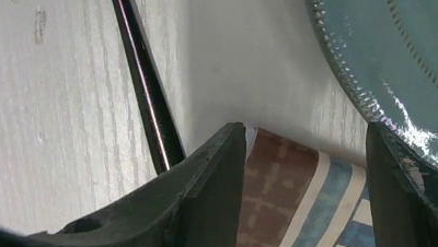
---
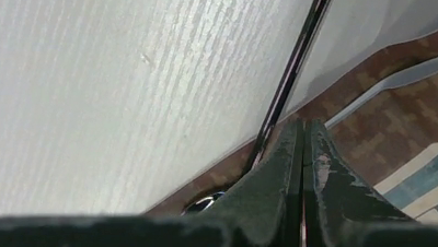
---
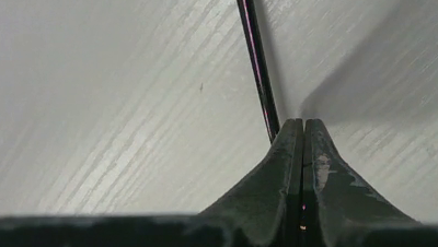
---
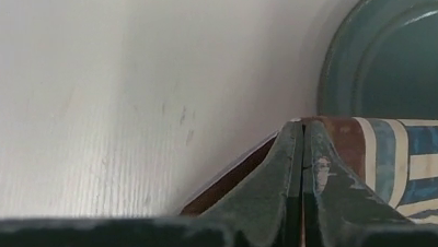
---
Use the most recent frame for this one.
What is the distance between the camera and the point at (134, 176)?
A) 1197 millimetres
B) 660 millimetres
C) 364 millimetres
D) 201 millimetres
C)
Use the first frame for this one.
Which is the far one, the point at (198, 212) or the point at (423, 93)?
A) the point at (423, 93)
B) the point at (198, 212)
A)
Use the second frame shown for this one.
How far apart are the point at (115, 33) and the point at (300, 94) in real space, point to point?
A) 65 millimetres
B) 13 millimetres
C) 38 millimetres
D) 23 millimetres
A)
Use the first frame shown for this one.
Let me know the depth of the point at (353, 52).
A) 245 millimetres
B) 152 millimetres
B)
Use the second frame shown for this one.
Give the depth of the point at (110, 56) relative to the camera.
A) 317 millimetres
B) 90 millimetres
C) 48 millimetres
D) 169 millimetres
D)
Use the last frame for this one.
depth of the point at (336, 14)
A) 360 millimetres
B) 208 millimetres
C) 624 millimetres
A)
